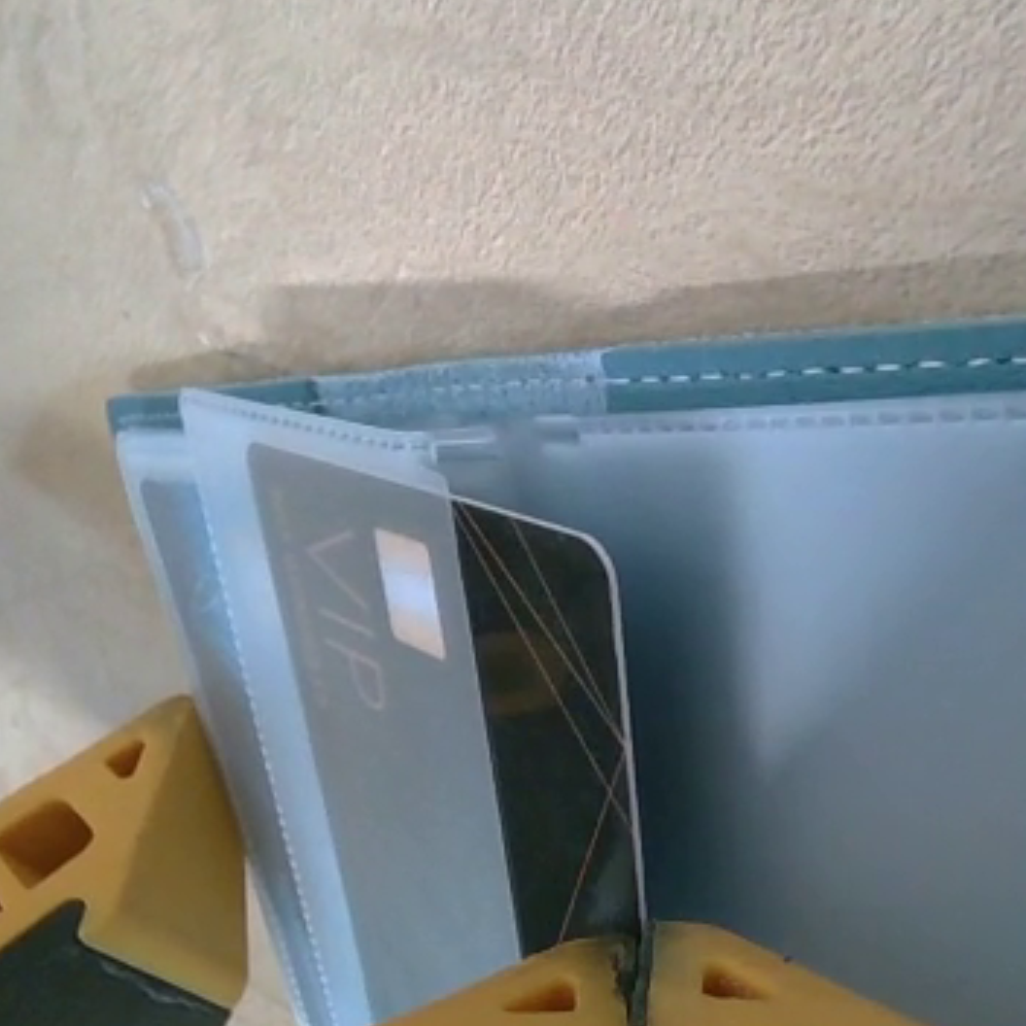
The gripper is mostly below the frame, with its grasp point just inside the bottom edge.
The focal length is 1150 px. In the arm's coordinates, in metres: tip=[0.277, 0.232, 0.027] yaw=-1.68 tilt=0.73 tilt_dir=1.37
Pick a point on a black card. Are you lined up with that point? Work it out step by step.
Black card: at (543, 727)
Going straight down, the gripper lands at: (734, 916)
Gap right in the image ≈ -0.016 m
Gap up in the image ≈ 0.015 m
Image right, in the arm's axes = (cos(yaw), sin(yaw)) = (cos(-1.68), sin(-1.68)) = (-0.109, -0.994)
Image up, in the arm's axes = (-sin(yaw), cos(yaw)) = (0.994, -0.109)
Move = gap right × image right + gap up × image up = -0.016 × (-0.109, -0.994) + 0.015 × (0.994, -0.109) = (0.017, 0.014) m
New position = tip + move = (0.277, 0.232) + (0.017, 0.014) = (0.294, 0.246) m
Distance to move = √(0.017² + 0.014²) = 0.022 m
Lined up (within 0.02 m)? 0.022 ≥ 0.02, so no
